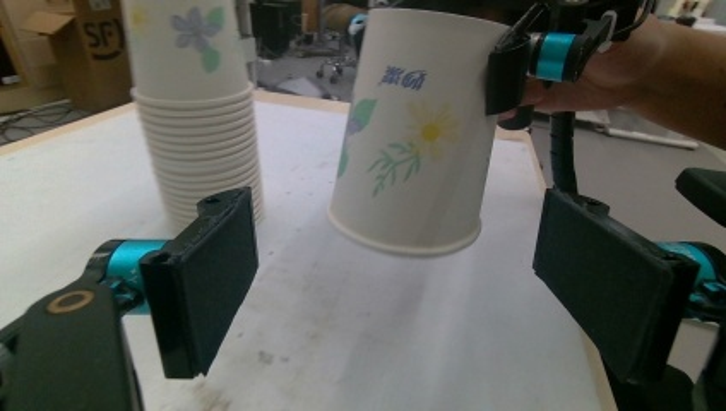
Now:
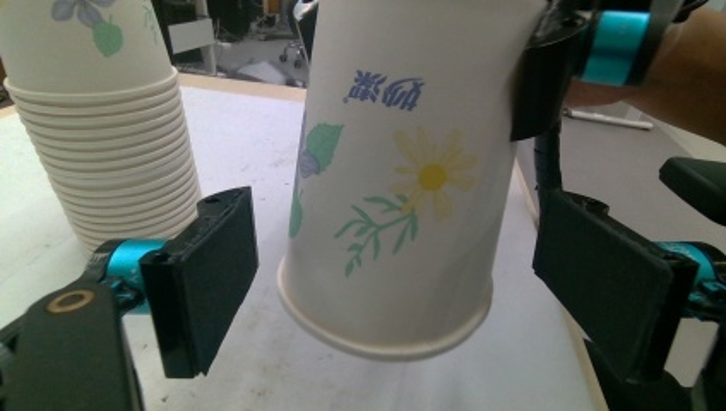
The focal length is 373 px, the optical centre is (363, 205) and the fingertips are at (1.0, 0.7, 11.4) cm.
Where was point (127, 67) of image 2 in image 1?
[219, 82]
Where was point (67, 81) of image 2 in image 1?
[177, 91]
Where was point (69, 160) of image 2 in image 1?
[170, 151]
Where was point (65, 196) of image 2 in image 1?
[164, 179]
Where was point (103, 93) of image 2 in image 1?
[201, 100]
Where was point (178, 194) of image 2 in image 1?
[247, 183]
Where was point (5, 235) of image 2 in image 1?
[112, 212]
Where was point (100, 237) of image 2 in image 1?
[187, 214]
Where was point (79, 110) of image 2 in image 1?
[182, 113]
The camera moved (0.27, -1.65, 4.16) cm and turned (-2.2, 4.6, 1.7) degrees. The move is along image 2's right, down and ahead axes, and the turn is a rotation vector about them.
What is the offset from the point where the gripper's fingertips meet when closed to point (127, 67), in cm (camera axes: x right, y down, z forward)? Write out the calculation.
Match in image 1: (219, 82)
Lens distortion: small
With the camera's turn undone = (219, 82) rotated by (2.2, -4.6, -1.7) degrees = (177, 66)
Parallax in x = 177 − 127 = 50 px
Pixels from centre = 177 − 363 = -186 px
Depth = (focal length × move right − pixels from centre × move ahead) ÷ parallax = (373 × 0.27 − (-186) × 4.16) ÷ 50 = (100.71 − (-773.76)) ÷ 50 = 874.47 ÷ 50 = 17.5 cm
Right of the camera = (x − centre x) × depth ÷ focal length = (127 − 363) × 17.5 ÷ 373 = -11.1 cm
Down from the camera = (y − centre y) × depth ÷ focal length = (67 − 205) × 17.5 ÷ 373 = -6.5 cm
From the fingertips = (right, down, depth) − fingertips = (-11.1, -6.5, 17.5) − (1.0, 0.7, 11.4) = (-12.1, -7.2, 6.1) cm
Between the fingers? no
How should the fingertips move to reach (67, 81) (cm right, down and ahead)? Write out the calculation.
Match in image 1: (177, 91)
Lens distortion: small
With the camera's turn undone = (177, 91) rotated by (2.2, -4.6, -1.7) degrees = (131, 76)
Parallax in x = 131 − 67 = 64 px
Pixels from centre = 131 − 363 = -232 px
Depth = (focal length × move right − pixels from centre × move ahead) ÷ parallax = (373 × 0.27 − (-232) × 4.16) ÷ 64 = (100.71 − (-965.12)) ÷ 64 = 1065.83 ÷ 64 = 16.7 cm
Right of the camera ≈ -13.4 cm
Down from the camera ≈ -5.6 cm
From the fingertips = (right, down, depth) − fingertips = (-13.4, -5.6, 16.7) − (1.0, 0.7, 11.4) = (-14.4, -6.3, 5.3) cm
Between the fingers? no
